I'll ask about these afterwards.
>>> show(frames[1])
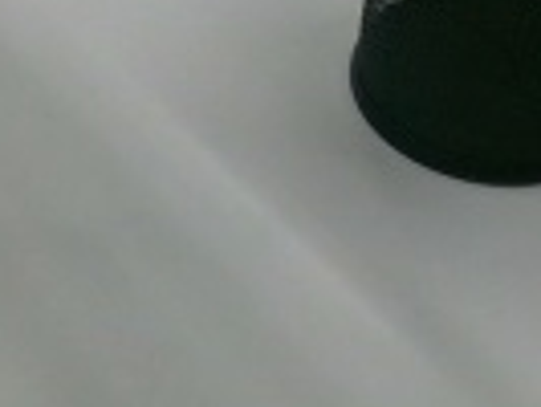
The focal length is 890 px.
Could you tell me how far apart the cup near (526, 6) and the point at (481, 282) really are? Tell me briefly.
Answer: Just about 7.0 cm.
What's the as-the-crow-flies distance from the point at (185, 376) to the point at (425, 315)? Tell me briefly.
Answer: roughly 6.3 cm
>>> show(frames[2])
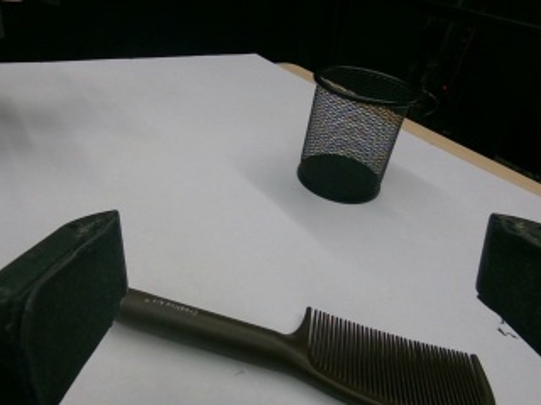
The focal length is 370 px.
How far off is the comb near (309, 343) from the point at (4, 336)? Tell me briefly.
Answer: Estimated: 17.0 cm.
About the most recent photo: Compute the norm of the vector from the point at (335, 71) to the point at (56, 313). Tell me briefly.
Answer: Somewhere around 32.6 cm.
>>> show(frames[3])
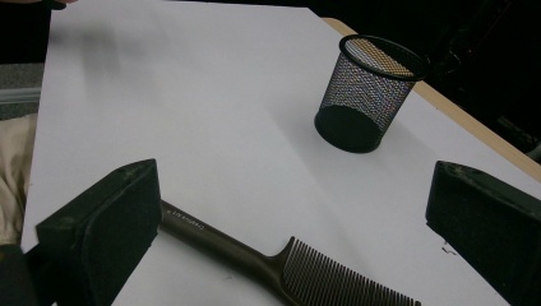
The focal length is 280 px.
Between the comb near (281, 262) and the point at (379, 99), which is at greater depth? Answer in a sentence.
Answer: It would be the point at (379, 99).
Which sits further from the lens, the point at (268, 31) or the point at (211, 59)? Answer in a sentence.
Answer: The farther one is the point at (268, 31).
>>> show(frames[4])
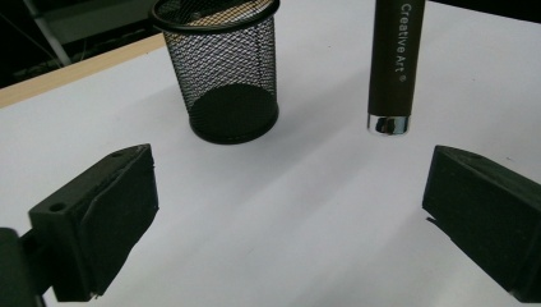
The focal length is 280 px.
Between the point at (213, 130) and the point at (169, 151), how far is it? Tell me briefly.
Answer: roughly 4.1 cm
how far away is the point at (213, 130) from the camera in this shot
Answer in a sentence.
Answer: It's about 23.0 cm away.
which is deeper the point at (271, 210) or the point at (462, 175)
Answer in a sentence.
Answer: The more distant is the point at (271, 210).
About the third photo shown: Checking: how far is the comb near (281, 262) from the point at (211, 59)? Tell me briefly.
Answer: Around 31.2 cm.
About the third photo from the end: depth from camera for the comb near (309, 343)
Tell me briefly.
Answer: Maybe 20.0 cm.
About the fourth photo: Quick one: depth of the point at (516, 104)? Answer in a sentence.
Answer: It's about 25.2 cm away.
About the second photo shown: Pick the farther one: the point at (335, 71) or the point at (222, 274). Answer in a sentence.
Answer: The point at (335, 71), it's more distant.
